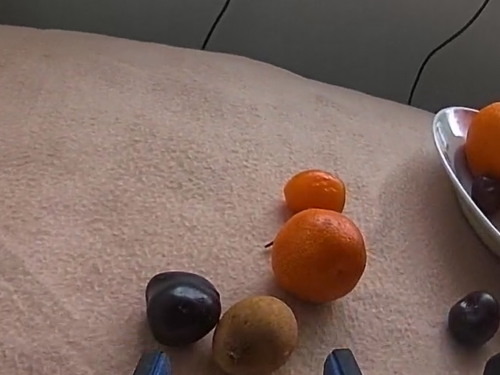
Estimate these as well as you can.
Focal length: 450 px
[request] Given a 1 cm finger opening, is the dark plum seen at (181, 308) narrow enough? Reply YES or NO.
[reply] NO
[request] How do I get the dark plum seen at (181, 308) to the location of the brown fruit seen at (255, 337)? Answer in camera directions: left/right, up/down, forward/back.
[reply] right by 2.4 cm, down by 0.9 cm, back by 0.2 cm
